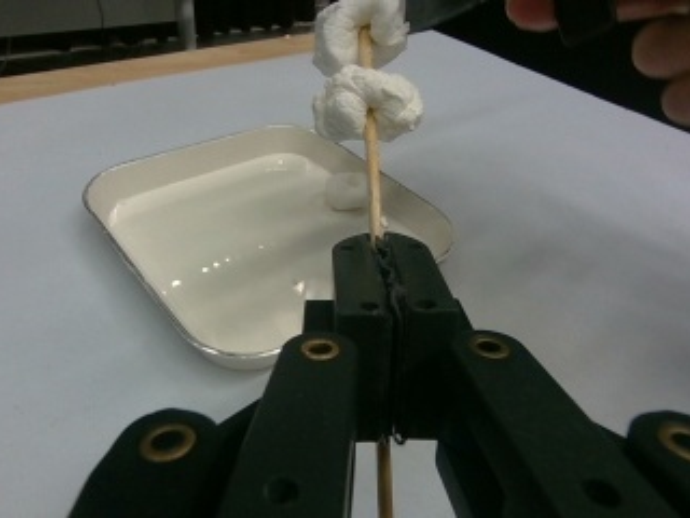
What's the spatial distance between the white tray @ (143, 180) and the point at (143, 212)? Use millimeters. Around 21 millimeters.
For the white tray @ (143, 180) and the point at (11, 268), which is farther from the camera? The white tray @ (143, 180) is further.
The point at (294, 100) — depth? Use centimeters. That's 38.2 centimeters.
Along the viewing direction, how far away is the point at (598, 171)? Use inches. 14.1 inches or so.
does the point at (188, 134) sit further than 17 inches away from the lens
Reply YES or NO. NO
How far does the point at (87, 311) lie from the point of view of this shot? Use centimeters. Looks like 19.9 centimeters.
